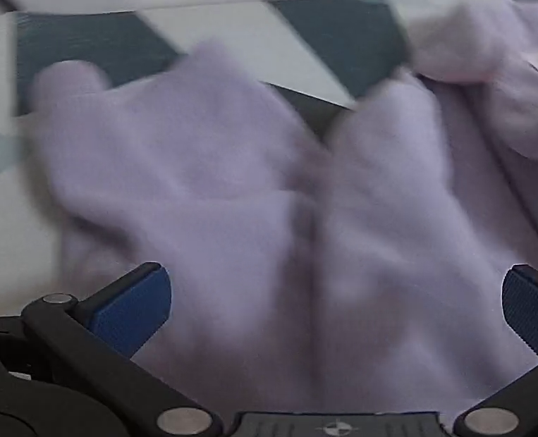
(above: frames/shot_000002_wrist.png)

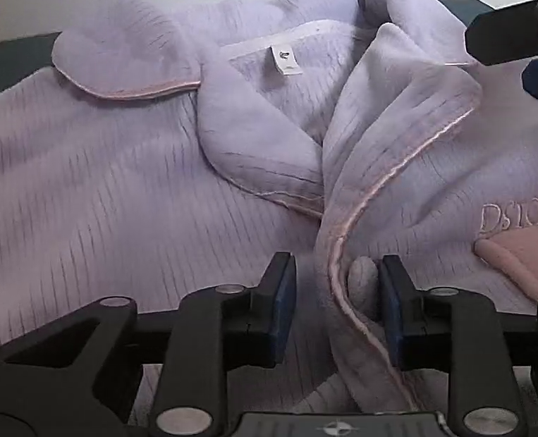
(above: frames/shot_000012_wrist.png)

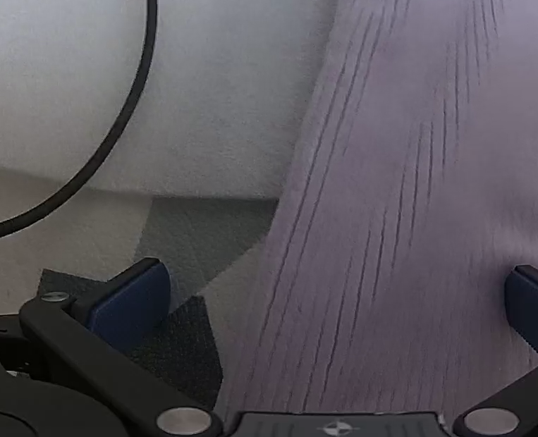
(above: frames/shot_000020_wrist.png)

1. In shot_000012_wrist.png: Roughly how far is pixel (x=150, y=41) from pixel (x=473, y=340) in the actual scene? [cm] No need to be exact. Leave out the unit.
20
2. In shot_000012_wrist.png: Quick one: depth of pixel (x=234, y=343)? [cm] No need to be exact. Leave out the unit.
10
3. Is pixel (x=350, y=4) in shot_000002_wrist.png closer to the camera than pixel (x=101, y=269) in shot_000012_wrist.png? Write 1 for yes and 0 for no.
0
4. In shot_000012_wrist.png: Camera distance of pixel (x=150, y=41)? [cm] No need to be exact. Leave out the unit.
24
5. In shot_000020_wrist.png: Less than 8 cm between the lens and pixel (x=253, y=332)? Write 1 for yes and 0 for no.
0
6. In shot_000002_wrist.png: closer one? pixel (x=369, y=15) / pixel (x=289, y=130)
pixel (x=289, y=130)
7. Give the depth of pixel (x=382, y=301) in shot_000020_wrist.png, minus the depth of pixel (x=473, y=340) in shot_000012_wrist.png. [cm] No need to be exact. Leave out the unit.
5
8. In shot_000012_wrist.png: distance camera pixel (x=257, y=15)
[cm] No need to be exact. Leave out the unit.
29
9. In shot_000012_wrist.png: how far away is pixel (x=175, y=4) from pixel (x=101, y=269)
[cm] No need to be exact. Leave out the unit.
21
